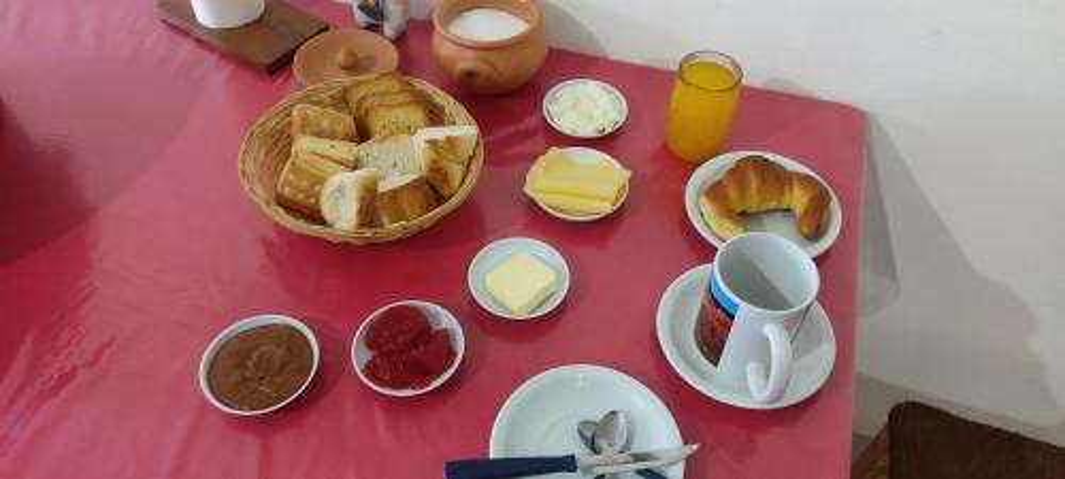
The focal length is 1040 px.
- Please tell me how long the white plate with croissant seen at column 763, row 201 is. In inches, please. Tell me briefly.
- 6 inches, roughly.
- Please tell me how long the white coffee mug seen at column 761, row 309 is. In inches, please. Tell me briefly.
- 5 inches, roughly.
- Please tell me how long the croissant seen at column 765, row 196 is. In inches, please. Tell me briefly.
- 5 inches, roughly.
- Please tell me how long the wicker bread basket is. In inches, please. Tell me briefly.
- 9 inches, roughly.
